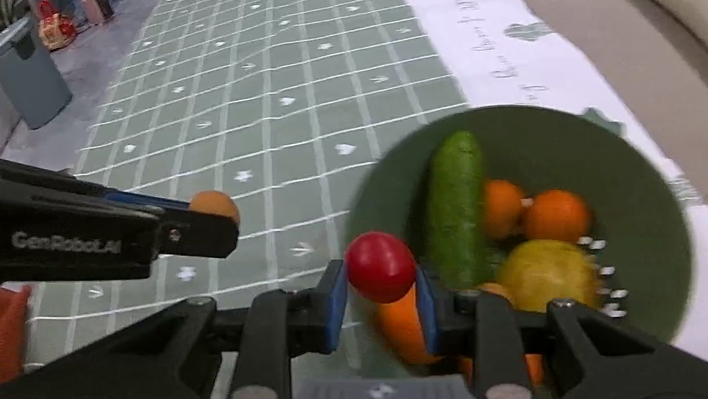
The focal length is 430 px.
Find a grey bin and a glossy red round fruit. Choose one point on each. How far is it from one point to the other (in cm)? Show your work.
Grey bin: at (28, 68), depth ≈ 119.0 cm
Glossy red round fruit: at (381, 265), depth ≈ 13.9 cm
Offset in the image plane ≈ 141.4 cm
Depth offset = 119.0 − 13.9 = 105.1 cm
Total distance = √(offset in the image plane² + depth offset²) = √(141.4² + 105.1²) = 176.2 cm
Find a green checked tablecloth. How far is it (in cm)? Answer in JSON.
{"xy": [273, 57], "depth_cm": 52.4}
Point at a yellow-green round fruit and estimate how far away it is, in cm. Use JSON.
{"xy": [548, 273], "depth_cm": 21.7}
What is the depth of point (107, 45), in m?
1.739
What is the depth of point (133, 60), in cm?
60.3
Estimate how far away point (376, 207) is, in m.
0.260
